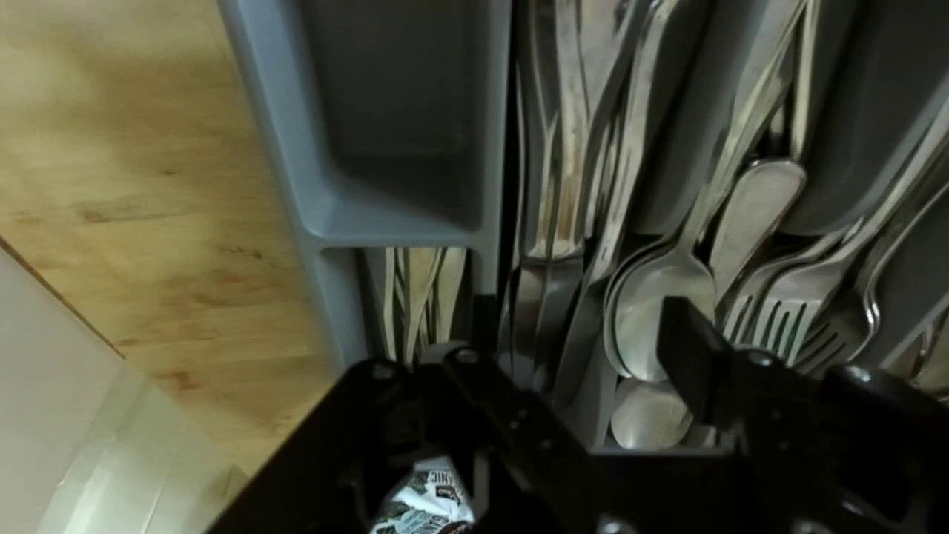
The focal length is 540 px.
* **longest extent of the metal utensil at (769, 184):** 2.1 inches
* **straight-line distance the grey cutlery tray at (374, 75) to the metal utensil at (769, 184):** 5.7 inches
